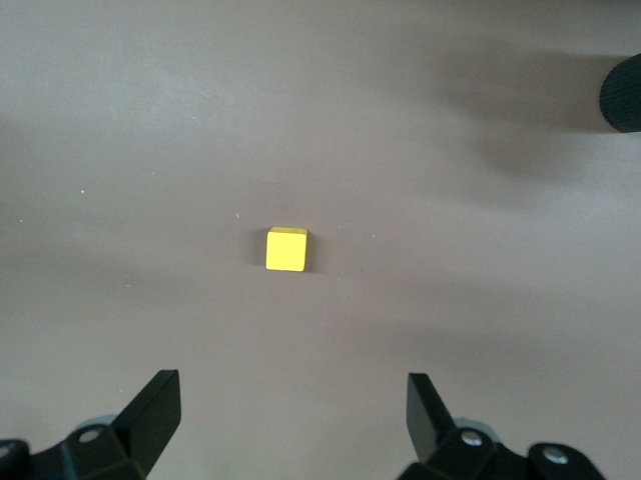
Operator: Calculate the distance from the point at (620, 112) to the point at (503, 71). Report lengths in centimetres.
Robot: The distance is about 14.7 cm.
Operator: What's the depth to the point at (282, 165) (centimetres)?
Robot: Close to 53.0 cm.
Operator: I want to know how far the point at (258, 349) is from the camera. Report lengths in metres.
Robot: Somewhere near 0.581 m.
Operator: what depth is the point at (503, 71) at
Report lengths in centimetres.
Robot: 50.1 cm or so.
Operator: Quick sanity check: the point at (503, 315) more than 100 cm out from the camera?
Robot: No
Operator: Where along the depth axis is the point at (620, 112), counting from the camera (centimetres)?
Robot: 47.0 cm, roughly.
